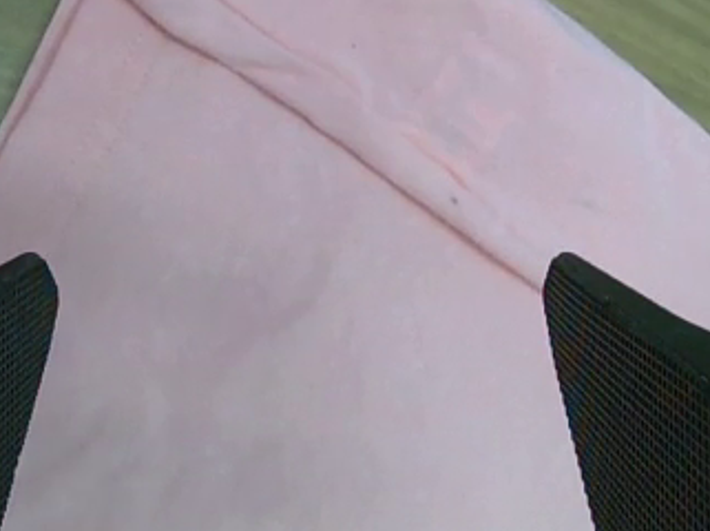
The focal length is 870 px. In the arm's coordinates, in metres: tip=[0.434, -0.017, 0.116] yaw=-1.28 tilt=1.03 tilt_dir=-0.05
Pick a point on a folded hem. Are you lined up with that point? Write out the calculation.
Folded hem: at (284, 56)
Going straight down, the gripper lands at: (135, 256)
Gap right in the picture ≈ 0.042 m
Gap up in the picture ≈ 0.058 m
Picture right, in the arm's axes = (cos(yaw), sin(yaw)) = (cos(-1.28), sin(-1.28)) = (0.287, -0.958)
Picture up, in the arm's axes = (-sin(yaw), cos(yaw)) = (0.958, 0.287)
Move = gap right · picture right + gap up · picture up = 0.042 · (0.287, -0.958) + 0.058 · (0.958, 0.287) = (0.068, -0.024) m
Goal = tip + move = (0.434, -0.017) + (0.068, -0.024) = (0.502, -0.041) m
Distance to move = √(0.068² + (-0.024)²) = 0.072 m
Lined up (within 0.02 m)? 0.072 ≥ 0.02, so no
